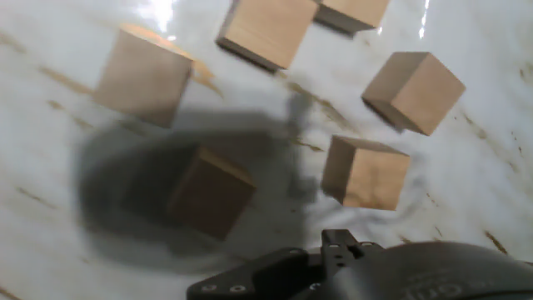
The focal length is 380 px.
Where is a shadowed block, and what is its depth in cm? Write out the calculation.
Pixel: (143, 82)
Endpoints: (130, 114), (158, 46)
Size in pixels = √((158 − 130)² + (114 − 46)²) = 74 px
Actual size ≈ 5.6 cm
Depth = focal length × actual size / size in pixels = 380 × 5.6 / 74 = 28.8 cm
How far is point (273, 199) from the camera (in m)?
0.409
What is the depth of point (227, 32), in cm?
29.9
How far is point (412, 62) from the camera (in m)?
0.358
